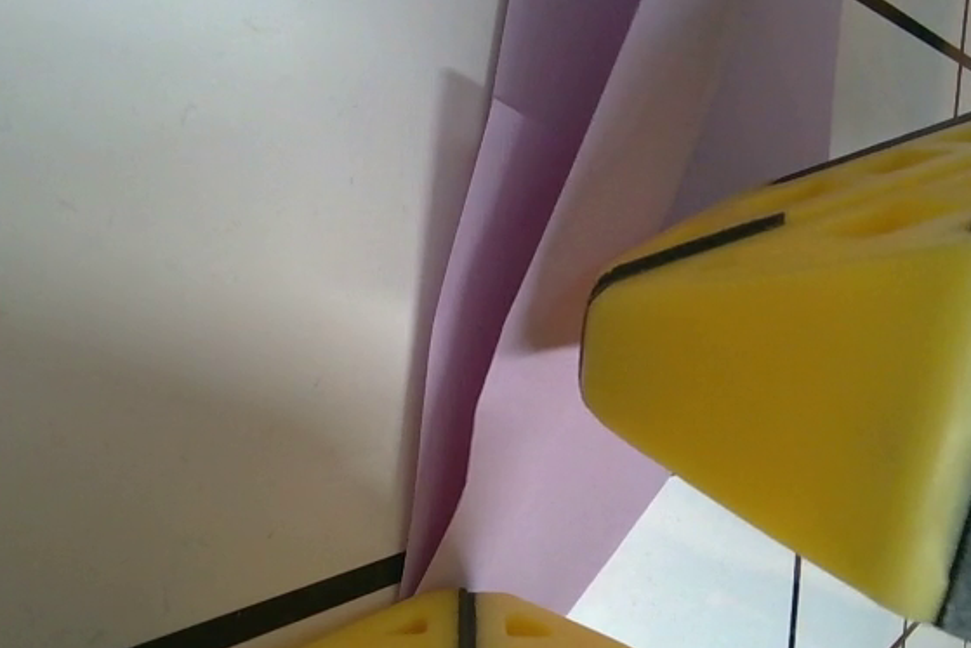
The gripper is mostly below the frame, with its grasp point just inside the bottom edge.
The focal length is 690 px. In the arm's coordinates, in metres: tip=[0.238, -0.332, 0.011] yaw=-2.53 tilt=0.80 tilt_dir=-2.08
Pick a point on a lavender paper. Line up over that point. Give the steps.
Lavender paper: at (551, 450)
Spot straight below the gripper: (450, 617)
Error right in the image ≈ 0.021 m
Error up in the image ≈ 0.021 m
Image right, in the arm's axes = (cos(yaw), sin(yaw)) = (cos(-2.53), sin(-2.53)) = (-0.819, -0.574)
Image up, in the arm's axes = (-sin(yaw), cos(yaw)) = (0.574, -0.819)
Move = error right × image right + error up × image up = 0.021 × (-0.819, -0.574) + 0.021 × (0.574, -0.819) = (-0.005, -0.029) m
New position = tip + move = (0.238, -0.332) + (-0.005, -0.029) = (0.233, -0.361) m
Length of the move = √((-0.005)² + (-0.029)²) = 0.029 m
Already lined up (within 0.02 m)? 0.029 ≥ 0.02, so no
